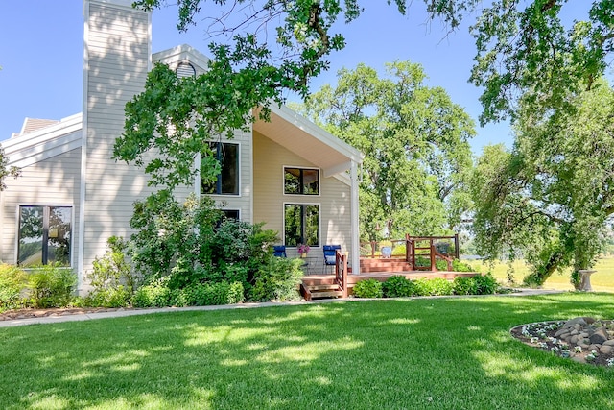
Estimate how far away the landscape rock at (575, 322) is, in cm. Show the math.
Endpoints: (564, 324), (587, 323)
True size ≈ 30.1 cm
Size in pixels = √((587 − 564)² + (324 − 323)²) = 23 px
Focal length ≈ 430 px
Depth = focal length × true size / size in pixels = 430 × 30.1 / 23 = 562.7 cm
